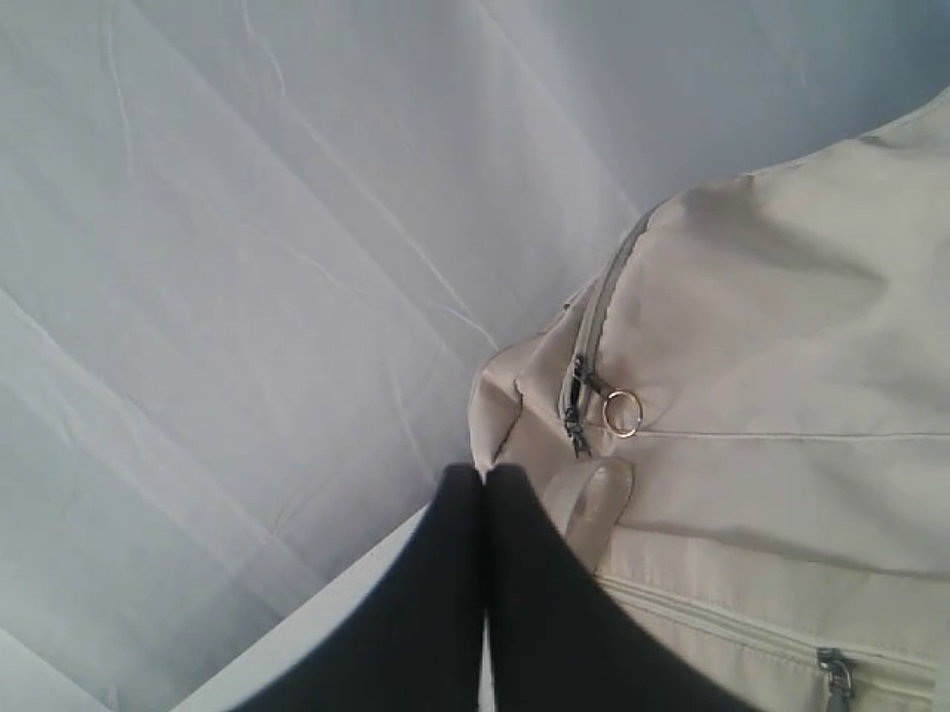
Q1. how much do we shift the wrist sideways to center the fingers on the bag near (x=750, y=362)
1) right: 162 mm
2) left: 162 mm
A1. 1) right: 162 mm

